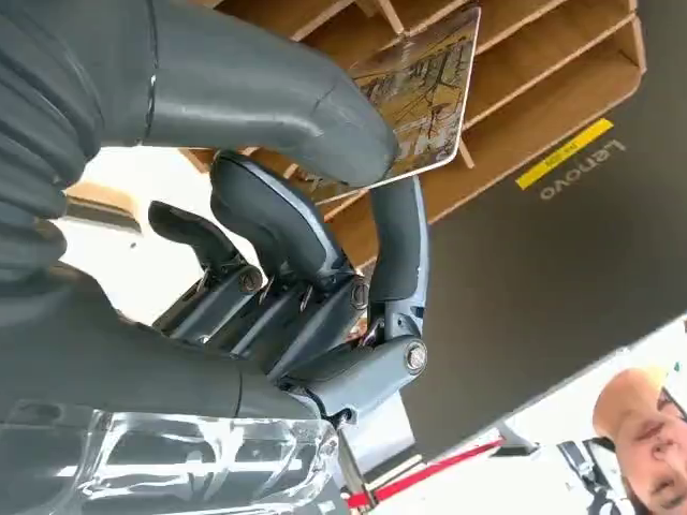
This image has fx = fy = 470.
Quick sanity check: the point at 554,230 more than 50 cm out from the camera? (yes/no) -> No.
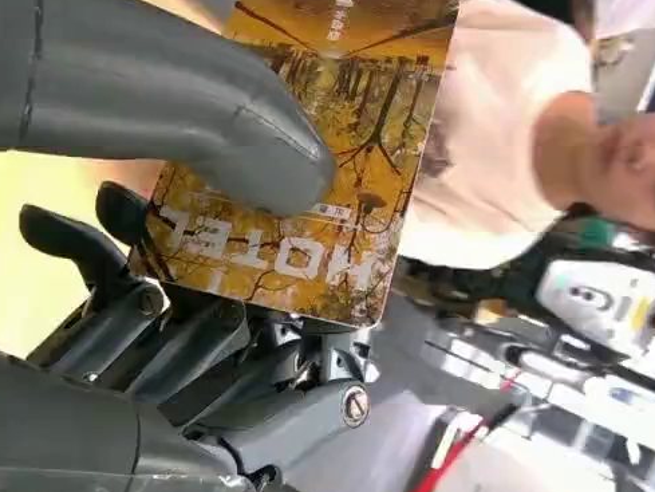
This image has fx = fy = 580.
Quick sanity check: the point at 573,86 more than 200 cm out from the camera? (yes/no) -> No.
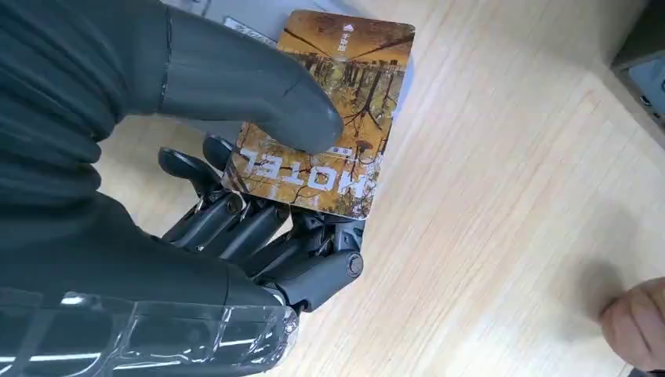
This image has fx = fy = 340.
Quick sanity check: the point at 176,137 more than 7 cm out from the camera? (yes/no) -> Yes.
